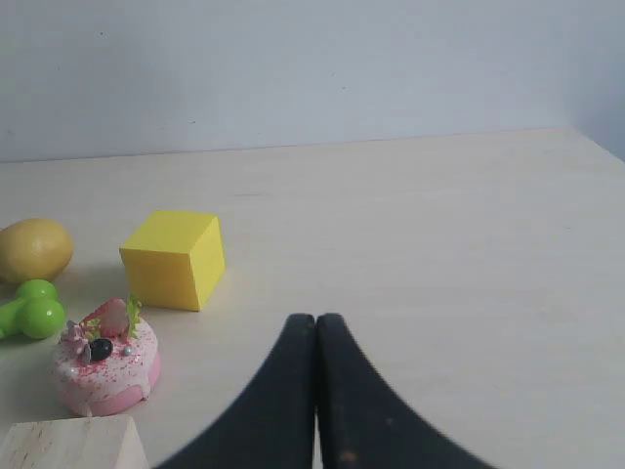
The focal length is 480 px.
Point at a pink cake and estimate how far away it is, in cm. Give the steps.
Location: (106, 367)
Opposite edges: (84, 318), (128, 407)
Apparent span = √((128 − 84)² + (407 − 318)²) = 99 px
Actual span ≈ 6.4 cm
Distance from the camera = focal length × actual span ÷ apparent span = 480 × 6.4 ÷ 99 = 31.0 cm
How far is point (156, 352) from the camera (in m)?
0.327
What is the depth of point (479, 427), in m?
0.300
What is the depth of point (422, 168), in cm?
61.1
